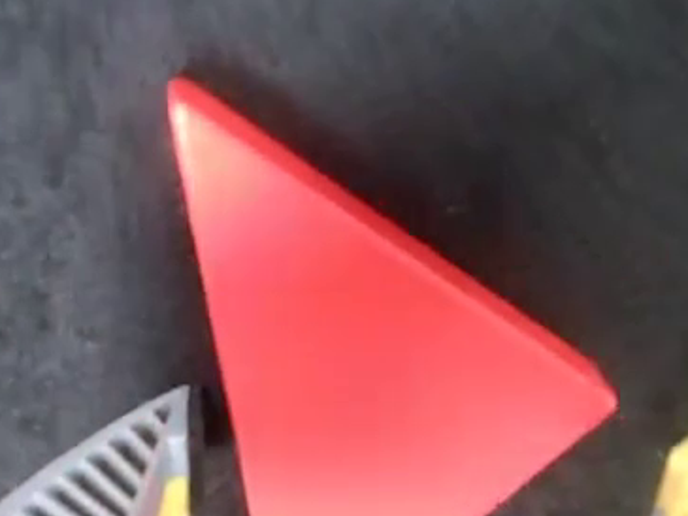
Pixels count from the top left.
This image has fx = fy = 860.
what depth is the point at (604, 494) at Its depth is about 0.123 metres.
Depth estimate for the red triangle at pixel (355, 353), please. The depth is 0.102 metres.
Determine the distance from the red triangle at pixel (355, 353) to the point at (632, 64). I get 0.042 metres.
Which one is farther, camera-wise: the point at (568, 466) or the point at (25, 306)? Looks like the point at (568, 466).
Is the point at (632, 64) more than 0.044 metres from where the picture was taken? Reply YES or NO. YES
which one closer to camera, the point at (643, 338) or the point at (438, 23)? The point at (438, 23).
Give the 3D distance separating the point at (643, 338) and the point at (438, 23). It comes to 0.049 metres.
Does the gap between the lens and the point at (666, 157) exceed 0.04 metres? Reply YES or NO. YES
